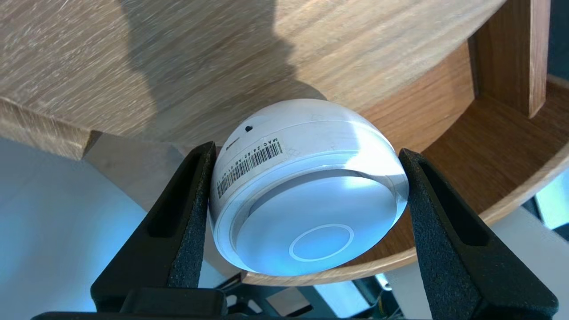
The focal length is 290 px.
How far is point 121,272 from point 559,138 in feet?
1.028

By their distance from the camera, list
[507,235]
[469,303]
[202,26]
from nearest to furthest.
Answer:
[469,303] < [202,26] < [507,235]

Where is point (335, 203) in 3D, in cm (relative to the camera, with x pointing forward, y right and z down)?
(9.7, 1.8, 1.3)

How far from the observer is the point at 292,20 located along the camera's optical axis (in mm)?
144

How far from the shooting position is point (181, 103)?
0.534 feet

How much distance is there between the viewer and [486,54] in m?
0.260

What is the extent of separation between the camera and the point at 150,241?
0.253 feet

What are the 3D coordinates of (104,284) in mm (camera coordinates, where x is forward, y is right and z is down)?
(66, -41, 28)

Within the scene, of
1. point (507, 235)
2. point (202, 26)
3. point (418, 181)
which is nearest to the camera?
point (418, 181)

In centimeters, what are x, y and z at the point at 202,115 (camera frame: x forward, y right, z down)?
(16.7, -4.7, -2.8)

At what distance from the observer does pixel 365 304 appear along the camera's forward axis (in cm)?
43.4

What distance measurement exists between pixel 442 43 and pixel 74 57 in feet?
0.638

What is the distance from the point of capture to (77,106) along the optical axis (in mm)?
157

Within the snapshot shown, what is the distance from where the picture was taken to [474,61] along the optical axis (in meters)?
0.281

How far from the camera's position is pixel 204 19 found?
0.463 feet

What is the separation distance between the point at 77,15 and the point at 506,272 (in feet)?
0.630

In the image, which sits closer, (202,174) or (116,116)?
(202,174)

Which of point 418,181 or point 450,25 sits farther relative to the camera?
point 450,25

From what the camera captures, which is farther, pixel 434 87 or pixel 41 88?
pixel 434 87

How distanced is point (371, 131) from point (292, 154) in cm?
3.3

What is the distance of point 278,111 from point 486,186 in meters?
0.252

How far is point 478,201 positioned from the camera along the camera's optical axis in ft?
0.862
